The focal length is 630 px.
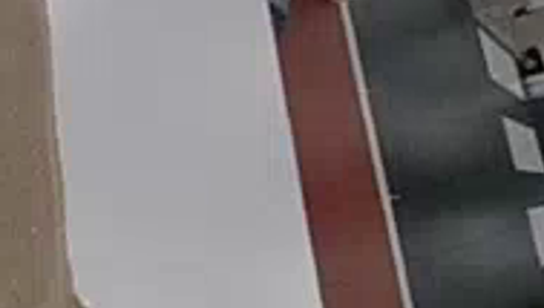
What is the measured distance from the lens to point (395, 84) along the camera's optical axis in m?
3.731

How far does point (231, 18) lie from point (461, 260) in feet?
12.095

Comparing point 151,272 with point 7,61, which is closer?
point 7,61

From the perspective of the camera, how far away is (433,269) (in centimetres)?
347.7

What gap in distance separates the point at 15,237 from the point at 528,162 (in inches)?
286.22

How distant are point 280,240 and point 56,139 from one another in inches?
9.71

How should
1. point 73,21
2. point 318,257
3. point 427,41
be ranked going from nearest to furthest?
point 73,21
point 318,257
point 427,41

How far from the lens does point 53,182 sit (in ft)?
1.111

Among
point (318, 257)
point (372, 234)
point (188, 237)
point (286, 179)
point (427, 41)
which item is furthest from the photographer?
point (427, 41)

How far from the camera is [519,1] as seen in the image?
662.6cm

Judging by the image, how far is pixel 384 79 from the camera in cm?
357.6

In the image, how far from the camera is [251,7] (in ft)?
1.937

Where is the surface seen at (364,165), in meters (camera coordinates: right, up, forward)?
(0.430, -0.049, 3.029)

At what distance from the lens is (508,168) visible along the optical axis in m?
5.969

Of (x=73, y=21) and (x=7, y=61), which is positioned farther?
(x=73, y=21)

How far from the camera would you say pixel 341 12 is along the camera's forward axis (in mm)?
3271

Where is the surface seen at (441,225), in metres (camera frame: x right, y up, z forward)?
(0.986, -0.413, 3.803)

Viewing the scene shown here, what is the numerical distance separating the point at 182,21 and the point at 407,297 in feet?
9.166

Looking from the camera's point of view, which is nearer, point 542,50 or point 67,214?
point 67,214

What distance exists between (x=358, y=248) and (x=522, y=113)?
18.455 ft

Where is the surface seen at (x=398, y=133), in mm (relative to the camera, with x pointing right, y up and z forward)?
(702, 119, 3575)

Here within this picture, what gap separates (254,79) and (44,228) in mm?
283

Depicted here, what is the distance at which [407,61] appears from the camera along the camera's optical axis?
4045 mm
